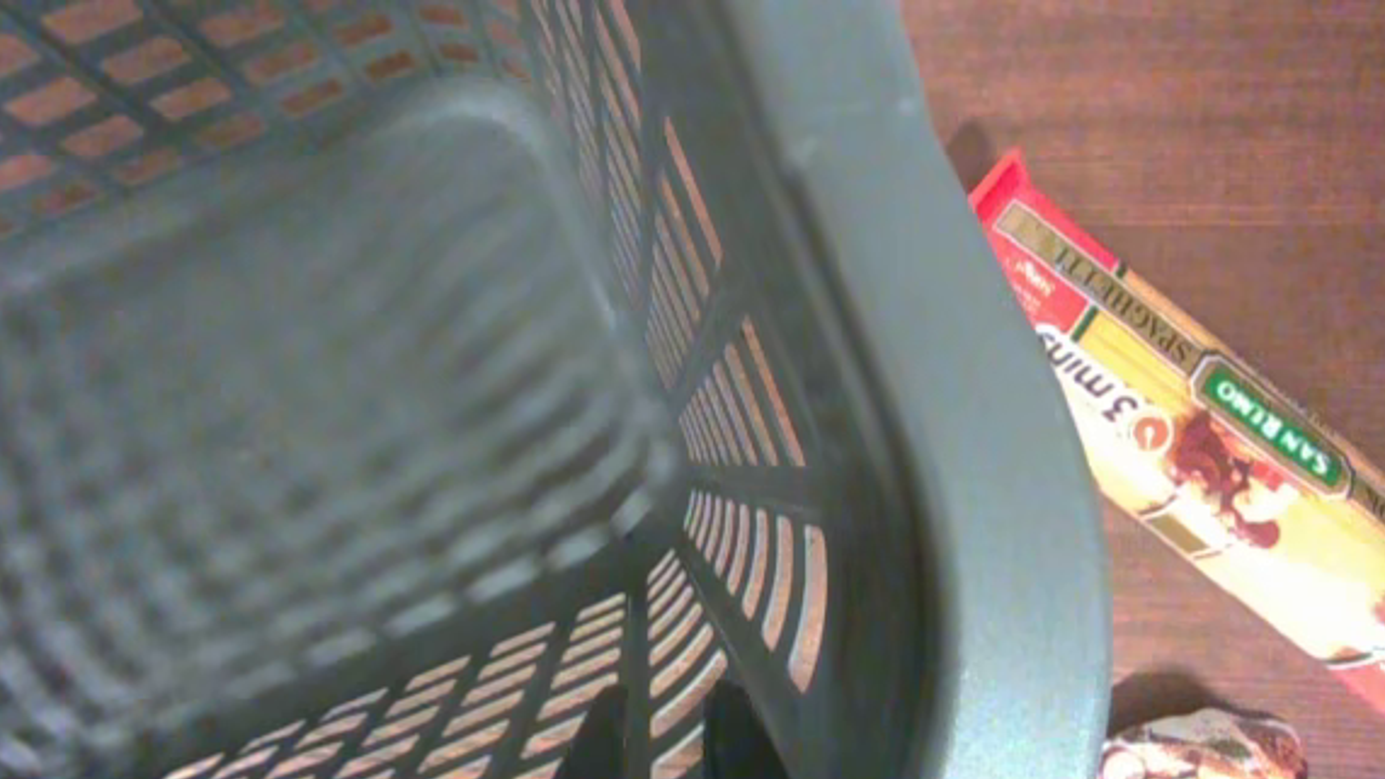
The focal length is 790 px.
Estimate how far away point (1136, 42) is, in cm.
36.5
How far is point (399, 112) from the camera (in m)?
0.333
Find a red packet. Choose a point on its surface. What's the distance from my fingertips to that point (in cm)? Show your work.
Where the fingertips would meet: pixel (677, 723), depth ≈ 9.5 cm
Red packet: pixel (1223, 462), depth ≈ 32.4 cm
Ahead = object depth - fingertip depth = 32.4 - 9.5 = 22.9 cm
Right of the fingertips ≈ 22.6 cm
Down from the fingertips ≈ -2.3 cm
Distance = √(ahead² + right² + down²) = √(22.9² + 22.6² + (-2.3)²) = 32.3 cm
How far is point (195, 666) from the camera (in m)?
0.335
